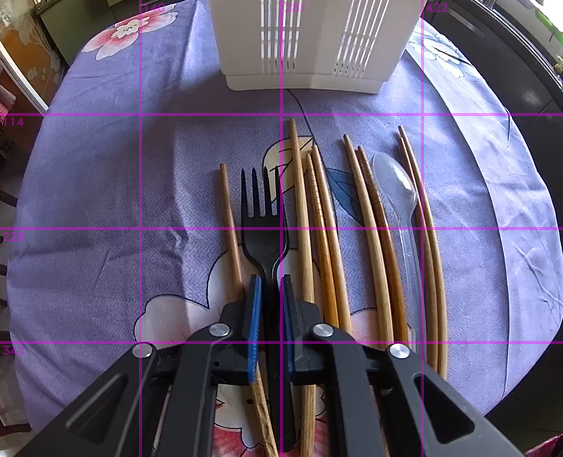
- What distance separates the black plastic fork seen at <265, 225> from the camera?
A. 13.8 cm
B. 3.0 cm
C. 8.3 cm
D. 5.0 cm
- A. 13.8 cm
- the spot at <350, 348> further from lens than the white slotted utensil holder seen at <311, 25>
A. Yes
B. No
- B. No
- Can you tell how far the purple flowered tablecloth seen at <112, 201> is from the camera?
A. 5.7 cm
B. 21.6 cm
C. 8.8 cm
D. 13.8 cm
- D. 13.8 cm
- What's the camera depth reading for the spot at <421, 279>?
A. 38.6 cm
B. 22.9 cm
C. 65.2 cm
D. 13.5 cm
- D. 13.5 cm
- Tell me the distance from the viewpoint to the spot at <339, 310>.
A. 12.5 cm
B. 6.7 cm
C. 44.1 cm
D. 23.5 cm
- A. 12.5 cm
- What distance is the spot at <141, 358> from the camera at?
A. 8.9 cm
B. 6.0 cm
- B. 6.0 cm
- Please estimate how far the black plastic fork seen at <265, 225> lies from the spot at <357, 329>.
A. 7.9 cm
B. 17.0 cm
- A. 7.9 cm
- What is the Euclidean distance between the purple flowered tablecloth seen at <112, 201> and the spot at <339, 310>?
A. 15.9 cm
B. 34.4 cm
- A. 15.9 cm
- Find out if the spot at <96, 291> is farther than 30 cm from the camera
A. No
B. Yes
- A. No
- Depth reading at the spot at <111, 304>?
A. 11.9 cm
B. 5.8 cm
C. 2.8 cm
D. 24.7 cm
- A. 11.9 cm
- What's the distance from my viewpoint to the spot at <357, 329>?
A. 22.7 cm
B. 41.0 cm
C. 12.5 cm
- C. 12.5 cm
